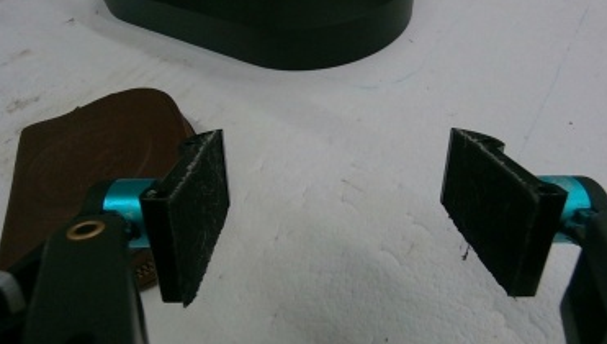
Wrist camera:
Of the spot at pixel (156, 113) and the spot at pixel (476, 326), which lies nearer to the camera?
the spot at pixel (476, 326)

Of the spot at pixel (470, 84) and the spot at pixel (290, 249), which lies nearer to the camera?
the spot at pixel (290, 249)

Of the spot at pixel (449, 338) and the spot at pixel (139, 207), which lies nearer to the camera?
the spot at pixel (139, 207)

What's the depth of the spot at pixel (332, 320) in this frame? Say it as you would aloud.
one hundred thirty-one millimetres

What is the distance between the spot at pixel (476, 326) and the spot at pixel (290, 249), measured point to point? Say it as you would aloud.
seventy-five millimetres

